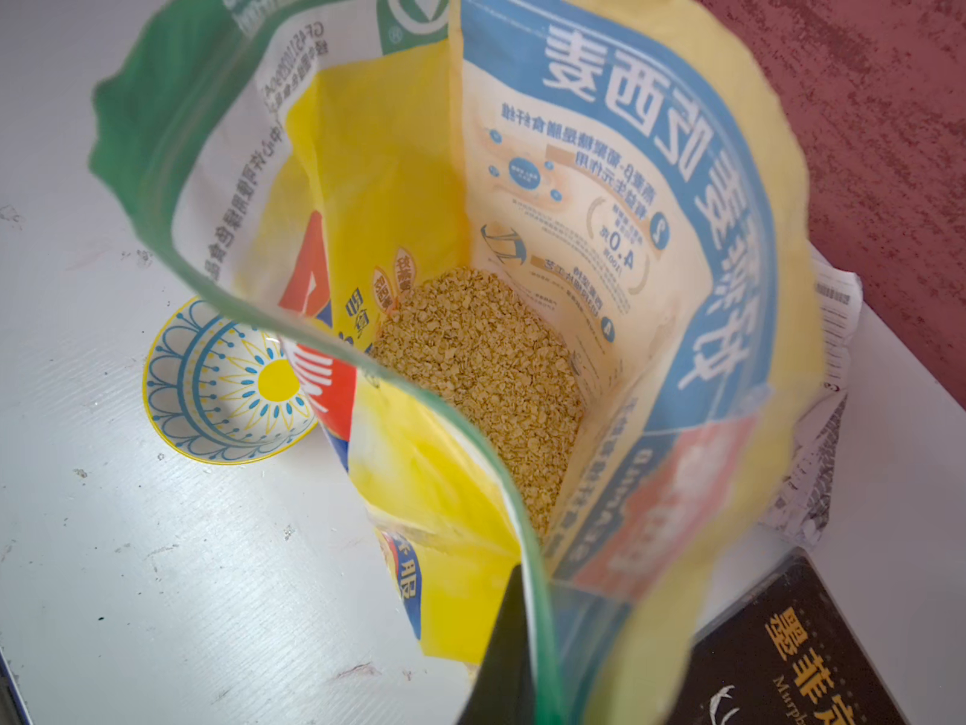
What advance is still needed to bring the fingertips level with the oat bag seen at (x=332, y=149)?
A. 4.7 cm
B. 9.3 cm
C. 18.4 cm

B.

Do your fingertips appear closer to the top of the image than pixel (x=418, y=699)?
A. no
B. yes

B.

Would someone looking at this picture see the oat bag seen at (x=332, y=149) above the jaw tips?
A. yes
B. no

A.

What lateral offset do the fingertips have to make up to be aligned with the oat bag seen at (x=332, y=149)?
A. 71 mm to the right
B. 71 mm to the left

B.

